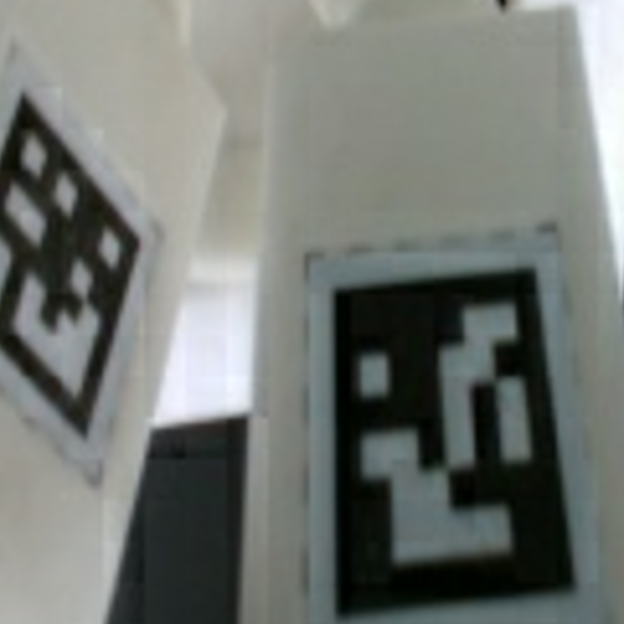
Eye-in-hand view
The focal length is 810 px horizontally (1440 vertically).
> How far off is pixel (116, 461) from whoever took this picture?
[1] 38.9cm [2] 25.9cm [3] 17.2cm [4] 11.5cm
4
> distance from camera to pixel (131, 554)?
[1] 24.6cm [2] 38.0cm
1
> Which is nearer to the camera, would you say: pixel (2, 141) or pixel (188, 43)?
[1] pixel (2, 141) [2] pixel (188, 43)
1
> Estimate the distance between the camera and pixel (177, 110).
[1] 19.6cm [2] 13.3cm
2
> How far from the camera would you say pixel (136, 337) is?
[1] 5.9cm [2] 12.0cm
2
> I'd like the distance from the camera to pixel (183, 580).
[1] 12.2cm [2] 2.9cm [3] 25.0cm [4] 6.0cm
3
